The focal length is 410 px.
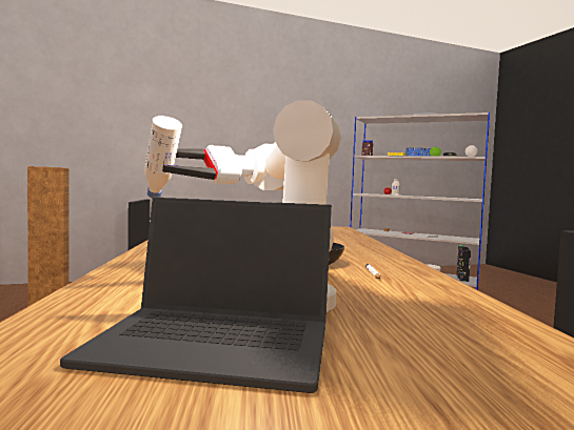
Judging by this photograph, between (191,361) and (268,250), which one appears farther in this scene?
(268,250)

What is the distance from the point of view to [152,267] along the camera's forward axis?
2.414 ft

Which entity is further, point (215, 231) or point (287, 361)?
point (215, 231)

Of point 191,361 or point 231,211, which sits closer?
point 191,361

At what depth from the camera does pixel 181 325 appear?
65.0 cm

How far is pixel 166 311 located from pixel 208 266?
103mm

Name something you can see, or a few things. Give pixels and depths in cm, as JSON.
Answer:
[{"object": "bottle", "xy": [161, 152], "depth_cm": 83.5}, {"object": "laptop", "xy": [224, 298], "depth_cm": 71.3}]

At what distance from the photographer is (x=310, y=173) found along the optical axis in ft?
2.490

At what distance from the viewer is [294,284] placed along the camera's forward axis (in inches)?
27.58

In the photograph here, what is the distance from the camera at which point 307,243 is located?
70.6 centimetres

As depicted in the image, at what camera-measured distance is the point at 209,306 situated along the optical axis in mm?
715

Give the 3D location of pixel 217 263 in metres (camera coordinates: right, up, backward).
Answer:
(-0.121, -0.085, -0.722)

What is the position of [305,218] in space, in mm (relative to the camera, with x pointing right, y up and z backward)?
(33, -6, -711)

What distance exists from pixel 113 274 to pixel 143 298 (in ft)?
1.072

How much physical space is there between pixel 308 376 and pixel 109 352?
0.262 meters

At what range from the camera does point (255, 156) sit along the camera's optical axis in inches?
37.87

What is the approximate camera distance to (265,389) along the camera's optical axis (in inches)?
19.09

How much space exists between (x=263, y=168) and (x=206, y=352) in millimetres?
502
